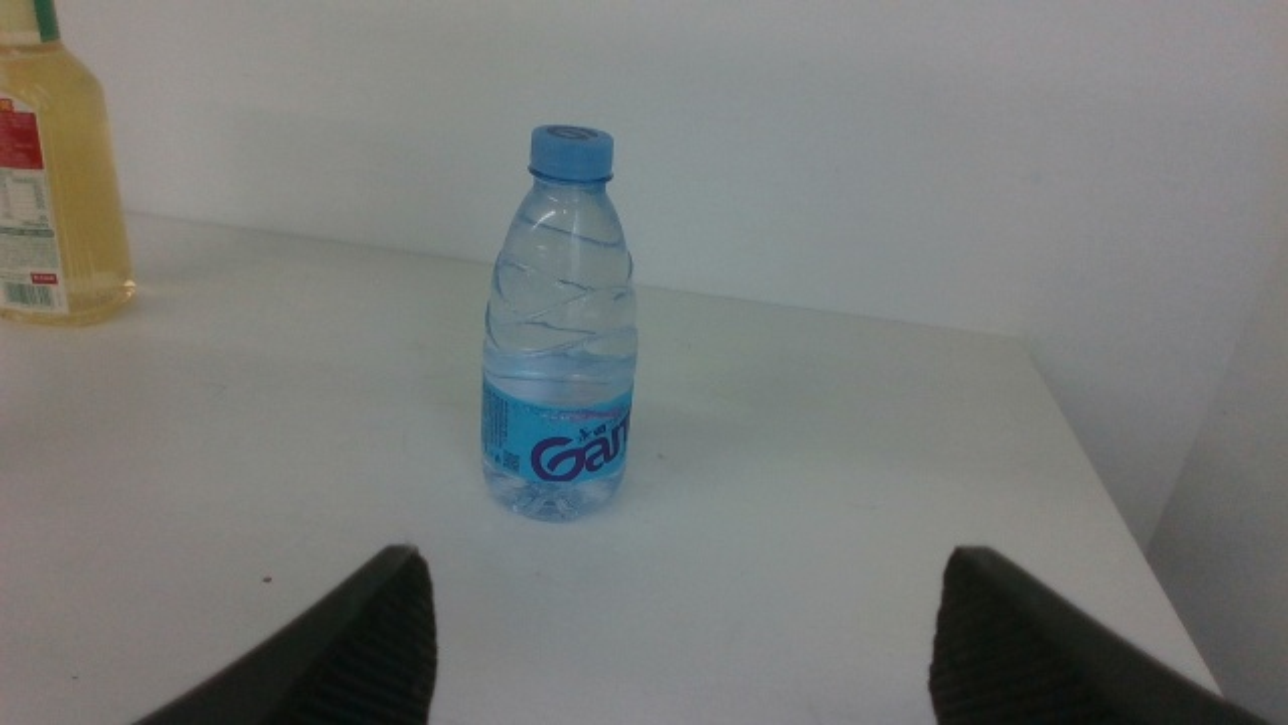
To drag a selection box from the center of the blue cap at (570,148) to the center of the bottle at (560,305) in top-origin pixel coordinates, would the y displacement be negative or positive? Answer: positive
If the length of the blue cap at (570,148) is found by multiplying the length of the bottle at (560,305) by some factor, would a factor bigger than 1 be wrong? Answer: yes
Claim one: the bottle at (560,305) is bigger than the blue cap at (570,148). Claim two: the blue cap at (570,148) is bigger than the bottle at (560,305). Which claim is false, claim one or claim two? Answer: claim two
